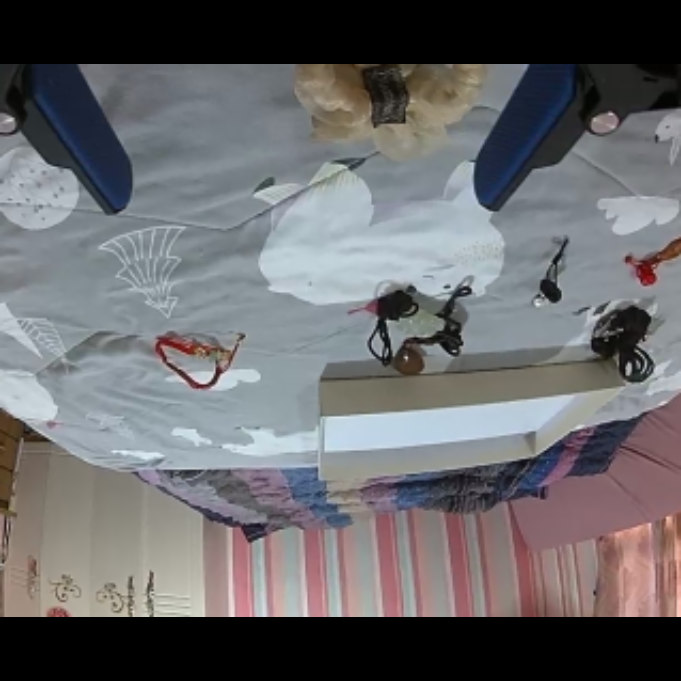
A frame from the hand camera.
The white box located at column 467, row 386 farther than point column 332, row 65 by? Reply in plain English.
The white box located at column 467, row 386 is 9.6 inches farther back.
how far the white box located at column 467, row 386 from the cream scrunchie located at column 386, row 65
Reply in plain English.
Roughly 11.5 inches in a straight line.
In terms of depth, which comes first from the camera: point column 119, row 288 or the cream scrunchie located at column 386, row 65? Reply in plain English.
It looks like the cream scrunchie located at column 386, row 65 is nearer.
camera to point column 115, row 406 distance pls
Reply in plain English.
It's 14.9 inches away.
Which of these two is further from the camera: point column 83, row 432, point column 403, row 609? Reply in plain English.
Point column 403, row 609, I'd say.
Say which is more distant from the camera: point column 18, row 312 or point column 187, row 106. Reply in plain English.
Point column 18, row 312 lies farther out.
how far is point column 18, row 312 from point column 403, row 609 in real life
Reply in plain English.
Somewhere around 121.7 inches.
